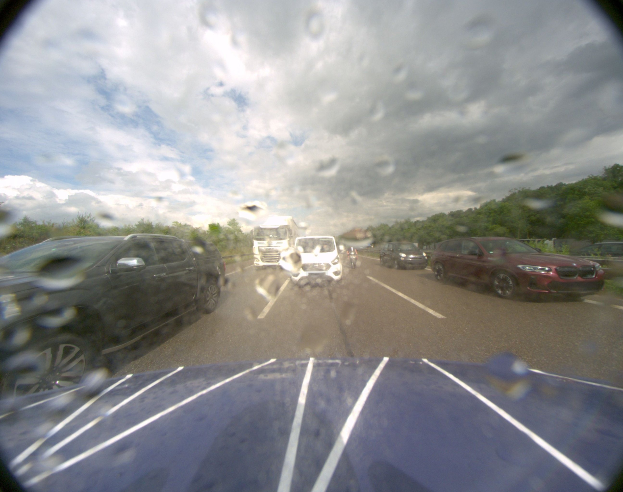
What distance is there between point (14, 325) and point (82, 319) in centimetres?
57

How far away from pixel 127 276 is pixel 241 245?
53121 millimetres

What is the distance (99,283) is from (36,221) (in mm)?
19831

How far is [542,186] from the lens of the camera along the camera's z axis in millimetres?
74535

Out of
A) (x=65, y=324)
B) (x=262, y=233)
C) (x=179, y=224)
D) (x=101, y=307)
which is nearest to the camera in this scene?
(x=65, y=324)

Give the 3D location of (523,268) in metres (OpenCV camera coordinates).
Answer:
(5.01, 0.47, 5.19)

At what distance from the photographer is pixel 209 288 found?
17.3 ft

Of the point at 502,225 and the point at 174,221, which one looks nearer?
the point at 174,221

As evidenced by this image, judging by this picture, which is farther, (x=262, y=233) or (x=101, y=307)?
(x=262, y=233)

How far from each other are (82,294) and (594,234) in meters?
49.6

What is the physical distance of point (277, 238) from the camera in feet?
56.7

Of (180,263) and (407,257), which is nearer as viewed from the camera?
(180,263)

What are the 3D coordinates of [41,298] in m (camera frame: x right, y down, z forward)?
(-2.57, 0.48, 2.07)

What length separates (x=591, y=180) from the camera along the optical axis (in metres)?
52.8

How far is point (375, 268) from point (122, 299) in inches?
534

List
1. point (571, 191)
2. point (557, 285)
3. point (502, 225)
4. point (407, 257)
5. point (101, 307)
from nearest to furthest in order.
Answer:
point (101, 307)
point (557, 285)
point (407, 257)
point (502, 225)
point (571, 191)

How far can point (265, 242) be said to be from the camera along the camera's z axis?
1511cm

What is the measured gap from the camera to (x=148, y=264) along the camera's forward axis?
3558 millimetres

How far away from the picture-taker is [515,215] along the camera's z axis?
4470cm

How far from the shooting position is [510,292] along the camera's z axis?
545 centimetres

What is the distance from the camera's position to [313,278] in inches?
304

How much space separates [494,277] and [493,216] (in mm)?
52524

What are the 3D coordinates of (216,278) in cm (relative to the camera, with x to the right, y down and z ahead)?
(-249, 77, 565)
